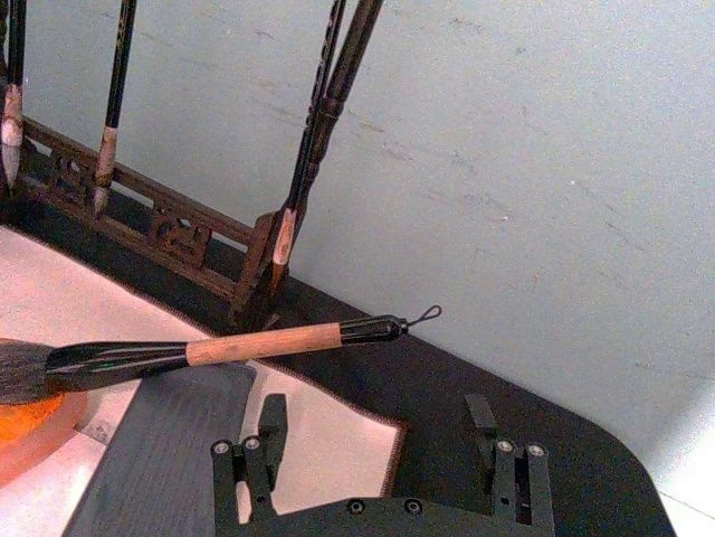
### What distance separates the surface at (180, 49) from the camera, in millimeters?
Maybe 439 mm.

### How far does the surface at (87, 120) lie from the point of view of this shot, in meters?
I'd say 0.496 m.

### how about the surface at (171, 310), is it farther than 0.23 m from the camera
yes

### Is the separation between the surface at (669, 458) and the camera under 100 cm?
yes

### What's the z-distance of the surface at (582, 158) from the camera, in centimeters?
Somewhere near 37.6 cm.

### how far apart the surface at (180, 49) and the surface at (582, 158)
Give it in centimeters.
Around 39.7 cm, point to point.

